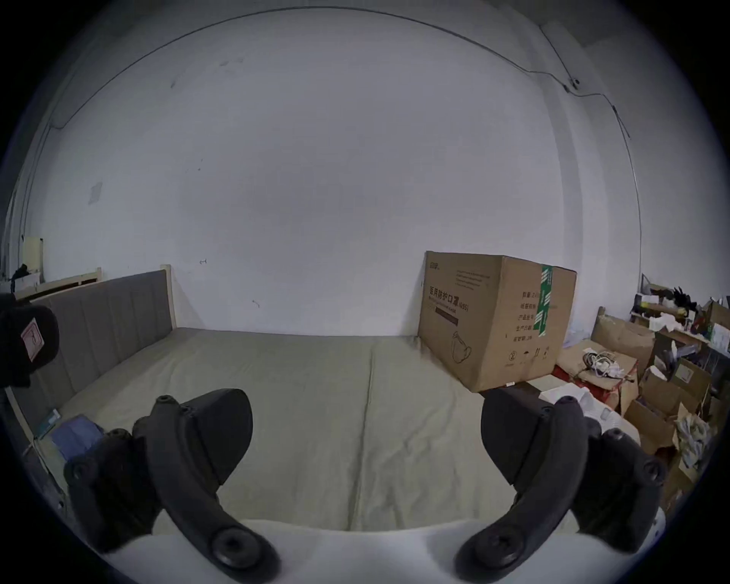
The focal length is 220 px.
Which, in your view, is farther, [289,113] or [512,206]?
[512,206]

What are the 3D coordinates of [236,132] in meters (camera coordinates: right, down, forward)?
(-0.725, -0.899, 0.853)

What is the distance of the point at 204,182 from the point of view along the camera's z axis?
2.920 feet

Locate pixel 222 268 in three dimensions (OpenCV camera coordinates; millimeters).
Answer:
(-764, -130, 998)

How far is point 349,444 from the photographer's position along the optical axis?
0.441m

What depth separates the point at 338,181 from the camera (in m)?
1.005

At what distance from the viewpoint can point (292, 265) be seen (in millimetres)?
1055

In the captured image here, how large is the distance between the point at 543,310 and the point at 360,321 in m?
0.881

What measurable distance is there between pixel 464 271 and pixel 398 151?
740 mm

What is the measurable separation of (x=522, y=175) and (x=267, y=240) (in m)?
1.682

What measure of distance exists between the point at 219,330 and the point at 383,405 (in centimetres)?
98.6

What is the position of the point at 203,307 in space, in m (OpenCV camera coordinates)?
(-0.921, 0.083, 1.014)

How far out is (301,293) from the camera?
1.088 m

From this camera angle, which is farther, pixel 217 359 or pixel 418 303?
pixel 418 303

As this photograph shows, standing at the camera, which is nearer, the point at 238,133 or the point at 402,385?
the point at 402,385

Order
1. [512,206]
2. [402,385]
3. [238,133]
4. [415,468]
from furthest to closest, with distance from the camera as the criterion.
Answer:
1. [512,206]
2. [238,133]
3. [402,385]
4. [415,468]

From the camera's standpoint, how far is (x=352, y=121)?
3.075 feet

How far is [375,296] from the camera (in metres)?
1.152

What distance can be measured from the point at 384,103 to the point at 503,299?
3.941 feet

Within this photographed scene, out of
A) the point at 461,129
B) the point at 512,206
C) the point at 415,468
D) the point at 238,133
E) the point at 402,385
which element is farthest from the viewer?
the point at 512,206

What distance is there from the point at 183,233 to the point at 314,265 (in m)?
0.827

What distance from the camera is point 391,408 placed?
0.586 metres

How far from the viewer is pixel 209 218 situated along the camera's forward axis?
936 mm
